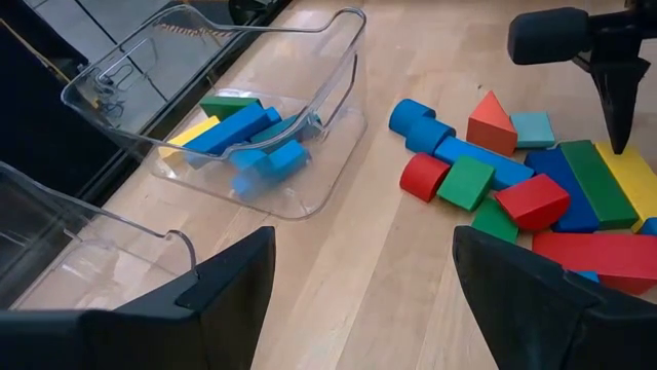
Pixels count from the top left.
If a laser pointer's dot moved from the short blue block at pixel column 409, row 111 to the yellow block at pixel column 634, row 176 on a screen displaying this picture, would it travel left or right?
Right
If the robot pushed the yellow block at pixel column 634, row 176 sideways toward the short blue block at pixel column 409, row 111, would it push to the right or left, as seen by the camera?
Left
